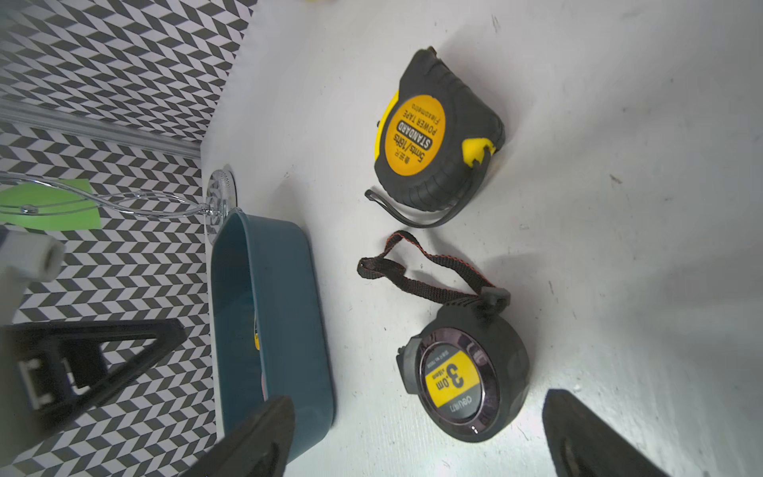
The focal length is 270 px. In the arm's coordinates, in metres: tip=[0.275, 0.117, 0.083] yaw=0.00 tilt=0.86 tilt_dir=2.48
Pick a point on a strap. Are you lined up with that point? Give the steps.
Strap: at (374, 267)
Going straight down, the gripper lands at: (456, 367)
Error right in the picture: about -0.070 m
Error up in the picture: about 0.040 m
Picture right, in the arm's axes = (cos(yaw), sin(yaw)) = (cos(0.00), sin(0.00)) = (1.000, 0.000)
Picture up, in the arm's axes = (-sin(yaw), cos(yaw)) = (0.000, 1.000)
Move = error right * picture right + error up * picture up = -0.070 * (1.000, 0.000) + 0.040 * (0.000, 1.000) = (-0.070, 0.040) m
Goal = tip + move = (0.275, 0.117) + (-0.070, 0.040) = (0.205, 0.157) m
Length of the move = sqrt((-0.070)^2 + 0.040^2) = 0.081 m
Lined up (within 0.02 m)? 0.081 >= 0.02, so no
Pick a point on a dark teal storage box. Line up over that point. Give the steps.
Dark teal storage box: at (263, 277)
Going straight down, the gripper lands at: (456, 367)
Error right in the picture: about -0.182 m
Error up in the picture: about 0.029 m
Picture right, in the arm's axes = (cos(yaw), sin(yaw)) = (cos(0.00), sin(0.00)) = (1.000, 0.000)
Picture up, in the arm's axes = (-sin(yaw), cos(yaw)) = (0.000, 1.000)
Move = error right * picture right + error up * picture up = -0.182 * (1.000, 0.000) + 0.029 * (0.000, 1.000) = (-0.182, 0.029) m
Goal = tip + move = (0.275, 0.117) + (-0.182, 0.029) = (0.093, 0.146) m
Length of the move = sqrt((-0.182)^2 + 0.029^2) = 0.184 m
Already lined up (within 0.02 m)? 0.184 >= 0.02, so no
